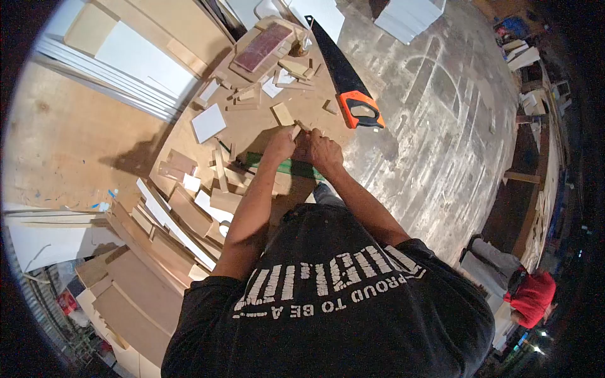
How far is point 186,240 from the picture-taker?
0.565 m

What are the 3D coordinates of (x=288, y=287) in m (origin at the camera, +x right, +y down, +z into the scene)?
(-0.014, 0.130, 0.218)

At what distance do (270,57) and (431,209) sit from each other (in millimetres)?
1859

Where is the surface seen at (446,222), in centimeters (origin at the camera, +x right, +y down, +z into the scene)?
(158.4, 41.9, 162.5)

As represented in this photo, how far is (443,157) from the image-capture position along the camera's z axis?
4.967 ft

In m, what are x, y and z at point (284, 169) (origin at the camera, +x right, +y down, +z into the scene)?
(-0.049, -0.046, 0.613)

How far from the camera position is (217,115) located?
1.757 feet

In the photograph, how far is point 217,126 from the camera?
1.770ft

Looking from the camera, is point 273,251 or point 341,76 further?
point 341,76

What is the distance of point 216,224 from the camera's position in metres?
0.597

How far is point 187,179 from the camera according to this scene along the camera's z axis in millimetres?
581

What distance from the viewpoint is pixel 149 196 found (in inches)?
21.86

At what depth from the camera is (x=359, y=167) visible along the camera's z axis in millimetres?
1465

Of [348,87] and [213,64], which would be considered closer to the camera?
[348,87]

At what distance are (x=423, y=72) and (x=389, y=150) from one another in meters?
0.924

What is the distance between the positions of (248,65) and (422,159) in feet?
5.267

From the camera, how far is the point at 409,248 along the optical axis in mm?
284

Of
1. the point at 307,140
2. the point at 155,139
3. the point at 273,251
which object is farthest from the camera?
the point at 155,139

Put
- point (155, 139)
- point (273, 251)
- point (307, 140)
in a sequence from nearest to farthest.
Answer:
point (273, 251) < point (307, 140) < point (155, 139)

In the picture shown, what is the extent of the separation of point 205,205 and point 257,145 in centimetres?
25.6

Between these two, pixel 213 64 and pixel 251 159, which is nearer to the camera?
pixel 251 159

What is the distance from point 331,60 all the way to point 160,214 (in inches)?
32.53

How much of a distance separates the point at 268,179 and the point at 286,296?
0.917ft
